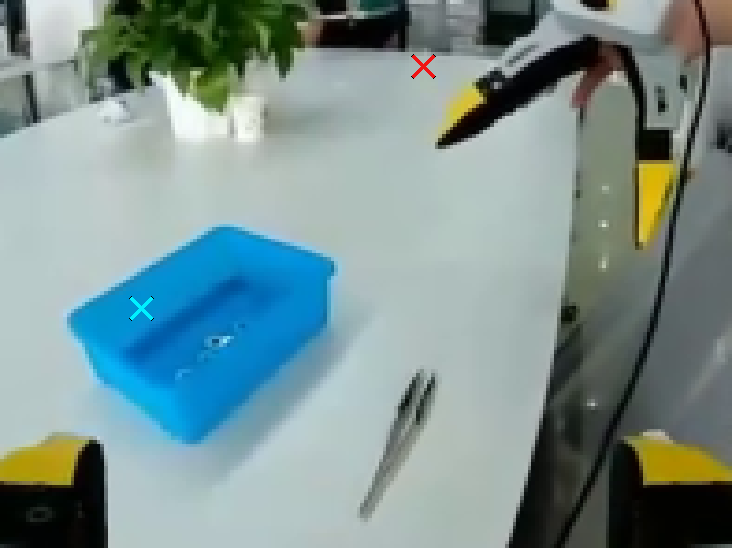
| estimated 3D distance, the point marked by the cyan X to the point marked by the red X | 1311 mm |
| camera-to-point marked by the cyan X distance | 348 mm |
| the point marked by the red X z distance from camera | 1422 mm |
